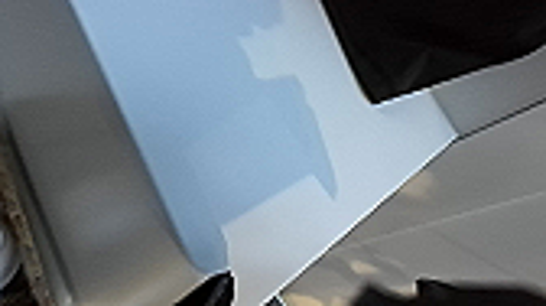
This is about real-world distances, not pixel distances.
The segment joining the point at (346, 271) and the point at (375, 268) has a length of 3.0 inches.
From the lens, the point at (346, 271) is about 25.9 inches away.
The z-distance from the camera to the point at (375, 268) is 23.8 inches.
